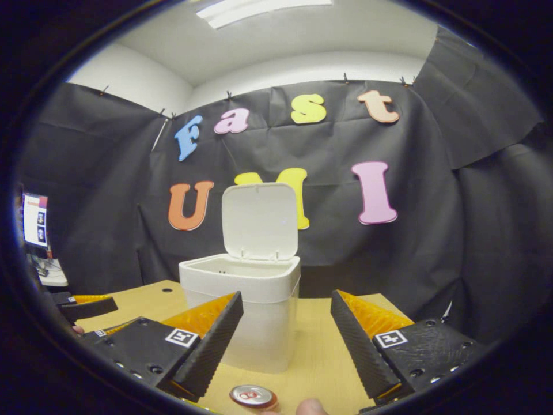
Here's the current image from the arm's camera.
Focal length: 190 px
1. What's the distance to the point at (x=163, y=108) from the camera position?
119.6 cm
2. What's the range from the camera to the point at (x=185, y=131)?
110.2 cm
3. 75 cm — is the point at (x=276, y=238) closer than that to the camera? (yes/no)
yes
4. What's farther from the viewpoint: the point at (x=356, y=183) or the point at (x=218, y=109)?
the point at (x=218, y=109)
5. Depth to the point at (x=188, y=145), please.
105.6 cm
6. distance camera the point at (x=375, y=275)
64.9 cm
